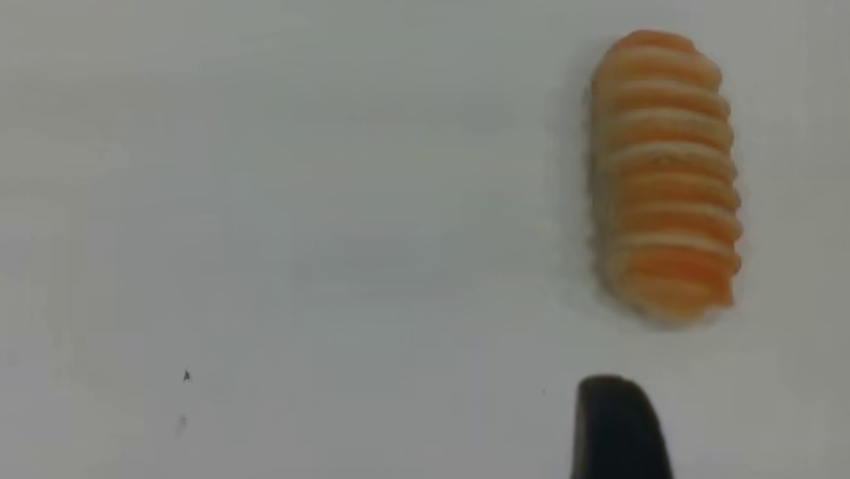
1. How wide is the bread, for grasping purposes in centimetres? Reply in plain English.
The true width of the bread is 6.5 centimeters.
